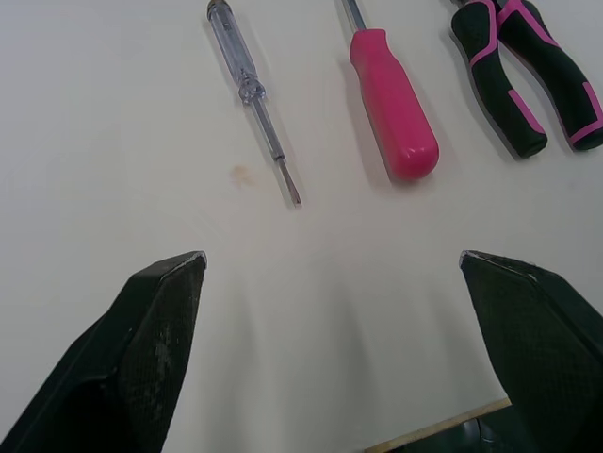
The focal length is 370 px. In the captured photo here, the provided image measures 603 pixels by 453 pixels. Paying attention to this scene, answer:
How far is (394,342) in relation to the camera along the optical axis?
5.76 inches

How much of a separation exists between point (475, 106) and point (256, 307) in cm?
15.1

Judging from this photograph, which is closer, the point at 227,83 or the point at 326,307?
the point at 326,307

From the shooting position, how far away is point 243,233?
0.162m

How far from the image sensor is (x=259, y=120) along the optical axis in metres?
0.184

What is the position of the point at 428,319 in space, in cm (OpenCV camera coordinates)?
(5.1, 3.7, 15.0)

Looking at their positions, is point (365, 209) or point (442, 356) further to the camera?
point (365, 209)

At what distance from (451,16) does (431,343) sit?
188mm

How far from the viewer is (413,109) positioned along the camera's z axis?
165mm

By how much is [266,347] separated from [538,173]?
15.1 cm

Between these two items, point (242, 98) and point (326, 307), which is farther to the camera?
point (242, 98)

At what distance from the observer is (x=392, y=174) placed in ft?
0.580

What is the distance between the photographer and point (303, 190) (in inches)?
6.76

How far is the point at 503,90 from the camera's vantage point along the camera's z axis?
180 millimetres

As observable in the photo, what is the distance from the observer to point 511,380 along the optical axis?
78 mm

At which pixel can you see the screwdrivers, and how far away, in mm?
(388, 103), 170 mm

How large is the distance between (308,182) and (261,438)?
10.6cm

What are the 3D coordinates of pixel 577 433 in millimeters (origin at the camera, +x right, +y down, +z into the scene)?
(45, 34, 61)
